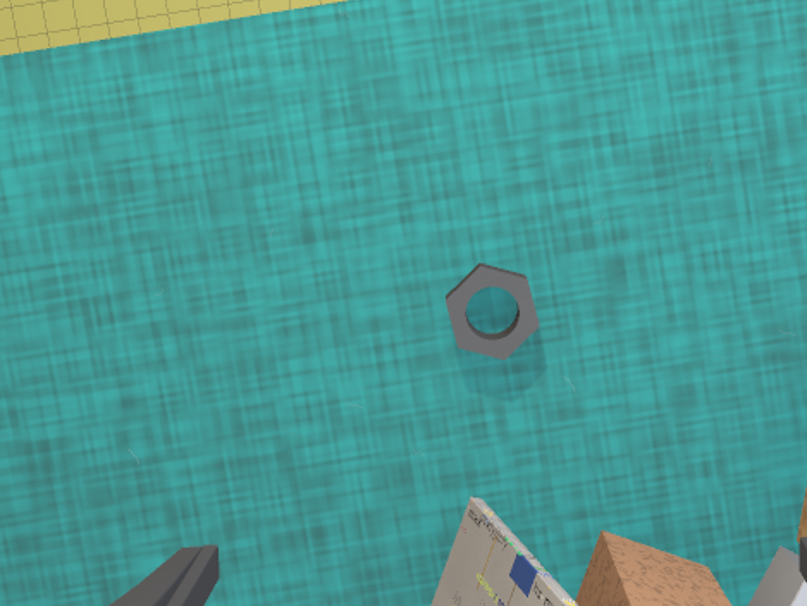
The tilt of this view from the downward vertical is 7 degrees.
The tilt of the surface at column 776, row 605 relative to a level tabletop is 90 degrees.
